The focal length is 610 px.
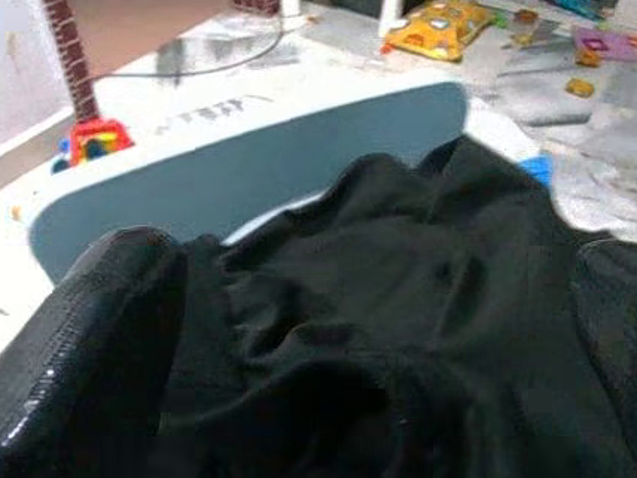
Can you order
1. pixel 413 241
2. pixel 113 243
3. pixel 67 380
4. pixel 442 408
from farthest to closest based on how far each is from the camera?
pixel 413 241, pixel 442 408, pixel 113 243, pixel 67 380

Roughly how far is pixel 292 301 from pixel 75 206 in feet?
0.53

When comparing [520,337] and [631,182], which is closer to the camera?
[520,337]

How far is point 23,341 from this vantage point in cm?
6.5

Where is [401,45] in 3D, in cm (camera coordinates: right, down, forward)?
(24.5, -57.9, 178.1)

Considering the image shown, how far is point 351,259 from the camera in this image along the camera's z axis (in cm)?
39.5

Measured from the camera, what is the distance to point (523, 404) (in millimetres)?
279

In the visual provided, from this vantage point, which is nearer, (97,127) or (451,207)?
(451,207)

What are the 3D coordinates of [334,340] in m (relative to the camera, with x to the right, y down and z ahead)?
(0.008, 0.052, 0.311)

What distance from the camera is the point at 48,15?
123.8cm

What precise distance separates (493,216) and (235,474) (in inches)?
9.24

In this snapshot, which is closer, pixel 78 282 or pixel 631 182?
pixel 78 282

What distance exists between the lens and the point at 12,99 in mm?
1245

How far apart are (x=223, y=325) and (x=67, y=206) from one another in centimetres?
15.4

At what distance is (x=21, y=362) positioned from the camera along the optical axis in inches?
2.46

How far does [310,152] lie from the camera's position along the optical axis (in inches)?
18.25

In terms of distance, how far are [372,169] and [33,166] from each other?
110.1cm

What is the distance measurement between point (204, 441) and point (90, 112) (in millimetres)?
1311

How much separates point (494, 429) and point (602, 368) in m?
0.19

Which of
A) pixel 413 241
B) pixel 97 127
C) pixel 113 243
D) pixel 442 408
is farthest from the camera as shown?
pixel 97 127

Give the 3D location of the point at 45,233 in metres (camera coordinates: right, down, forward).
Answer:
(-0.173, -0.004, 0.386)

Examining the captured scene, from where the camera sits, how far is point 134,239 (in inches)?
3.49

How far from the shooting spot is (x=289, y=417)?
23.2cm
